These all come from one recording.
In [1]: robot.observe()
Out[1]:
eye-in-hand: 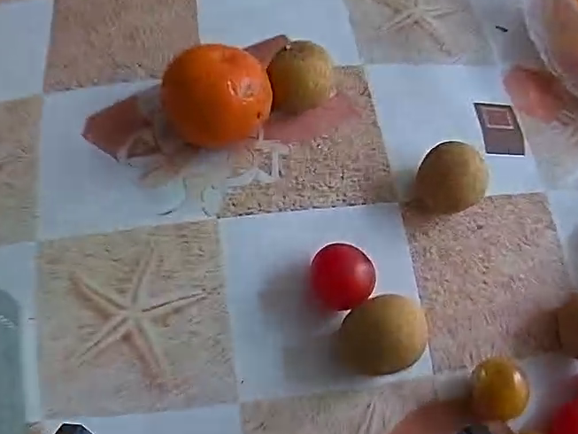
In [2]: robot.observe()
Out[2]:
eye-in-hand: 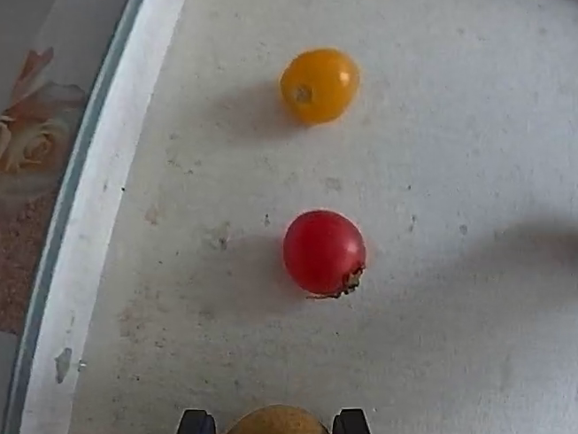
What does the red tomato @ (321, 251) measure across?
20mm.
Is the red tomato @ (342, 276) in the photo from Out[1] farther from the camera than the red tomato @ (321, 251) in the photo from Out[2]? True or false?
True.
